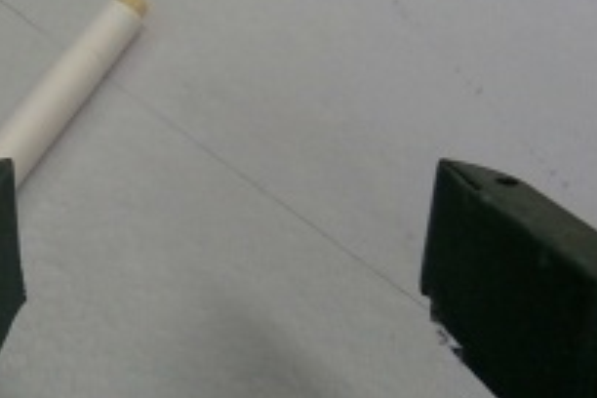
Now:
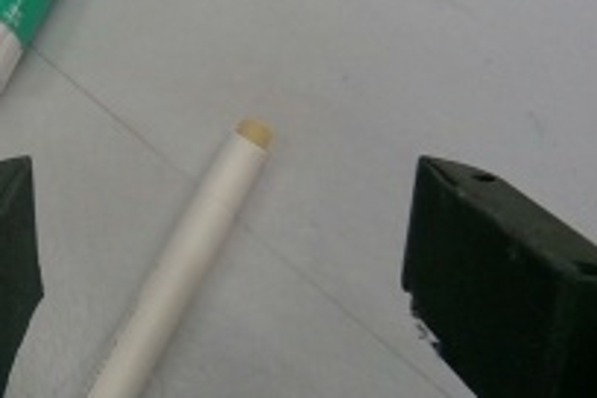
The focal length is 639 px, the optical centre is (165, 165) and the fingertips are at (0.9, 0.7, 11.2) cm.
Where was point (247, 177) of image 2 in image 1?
[121, 36]
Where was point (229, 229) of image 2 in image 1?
[99, 83]
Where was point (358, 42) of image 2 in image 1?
out of view
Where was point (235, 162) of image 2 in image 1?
[111, 20]
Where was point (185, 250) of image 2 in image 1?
[51, 89]
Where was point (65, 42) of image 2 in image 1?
out of view
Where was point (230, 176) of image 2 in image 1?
[104, 30]
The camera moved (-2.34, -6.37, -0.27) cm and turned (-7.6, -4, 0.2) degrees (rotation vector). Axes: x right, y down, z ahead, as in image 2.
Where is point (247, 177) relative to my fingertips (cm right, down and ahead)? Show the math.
Match in image 1: (121, 36)
Lens distortion: small
Without the rotation = (121, 36) rotated by (7.6, 4, -0.2) degrees = (164, -55)
Parallax in y = -55 - 177 = -232 px
Pixels from centre = -55 - 165 = -220 px
Depth = (focal length × move down - pixels from centre × move ahead) / parallax = (639 × (-6.37) - (-220) × (-0.27)) / (-232) = (-4070.43 - 59.4) / (-232) = -4129.83 / (-232) = 17.8 cm
Right of the camera = (x - centre x) × depth / focal length = (247 - 165) × 17.8 / 639 = 2.3 cm
Down from the camera = (y - centre y) × depth / focal length = (177 - 165) × 17.8 / 639 = 0.3 cm
Offset = (right, down, depth) - fingertips = (2.3, 0.3, 17.8) - (0.9, 0.7, 11.2) = (1.4, -0.4, 6.6) cm
Between the fingers? no
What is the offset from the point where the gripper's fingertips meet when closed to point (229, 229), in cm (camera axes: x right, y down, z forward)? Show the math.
Match in image 1: (99, 83)
Lens distortion: small
Without the rotation = (99, 83) rotated by (7.6, 4, -0.2) degrees = (142, -4)
Parallax in y = -4 - 229 = -233 px
Pixels from centre = -4 - 165 = -169 px
Depth = (focal length × move down - pixels from centre × move ahead) / parallax = (639 × (-6.37) - (-169) × (-0.27)) / (-233) = (-4070.43 - 45.63) / (-233) = -4116.06 / (-233) = 17.7 cm
Right of the camera = (x - centre x) × depth / focal length = (229 - 165) × 17.7 / 639 = 1.8 cm
Down from the camera = (y - centre y) × depth / focal length = (229 - 165) × 17.7 / 639 = 1.8 cm
Offset = (right, down, depth) - fingertips = (1.8, 1.8, 17.7) - (0.9, 0.7, 11.2) = (0.9, 1.1, 6.5) cm
Between the fingers? no
